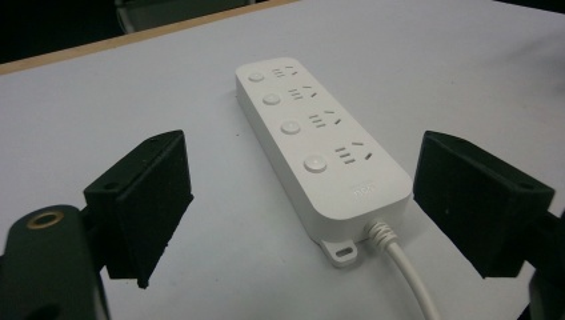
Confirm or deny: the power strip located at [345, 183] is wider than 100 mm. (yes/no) No
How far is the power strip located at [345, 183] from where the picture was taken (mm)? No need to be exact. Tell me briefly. Estimated at 181 mm.
